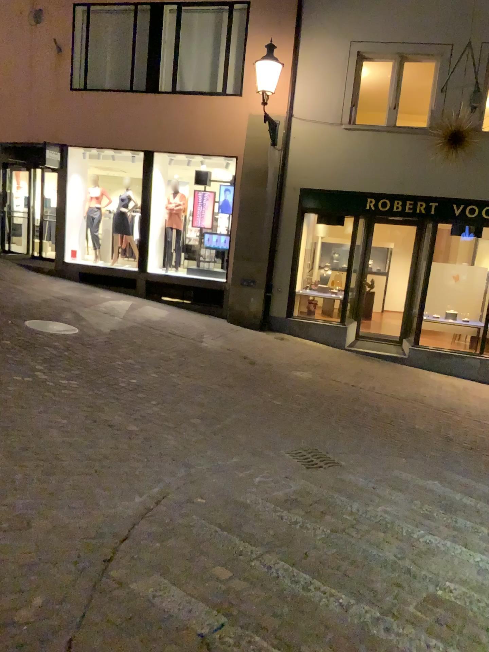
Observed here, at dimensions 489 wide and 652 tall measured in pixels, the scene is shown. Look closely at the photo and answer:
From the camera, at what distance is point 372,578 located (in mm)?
2764

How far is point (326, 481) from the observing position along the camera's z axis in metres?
4.23

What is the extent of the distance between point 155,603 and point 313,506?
1668 mm

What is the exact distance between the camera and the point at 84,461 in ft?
11.9

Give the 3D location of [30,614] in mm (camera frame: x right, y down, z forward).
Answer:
(-808, 1119, 2059)

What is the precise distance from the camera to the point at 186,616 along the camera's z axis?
2.13 metres

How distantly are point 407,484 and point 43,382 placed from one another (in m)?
3.33

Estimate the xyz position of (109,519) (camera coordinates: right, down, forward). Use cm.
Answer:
(-72, 108, 292)

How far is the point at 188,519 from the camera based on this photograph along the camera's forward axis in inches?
122

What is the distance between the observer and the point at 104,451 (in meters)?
3.89

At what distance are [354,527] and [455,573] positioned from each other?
638 millimetres

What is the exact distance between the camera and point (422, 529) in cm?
358

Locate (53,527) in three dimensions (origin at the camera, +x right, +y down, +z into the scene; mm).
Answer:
(-953, 1045, 2721)

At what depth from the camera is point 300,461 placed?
182 inches

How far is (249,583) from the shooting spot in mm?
2488
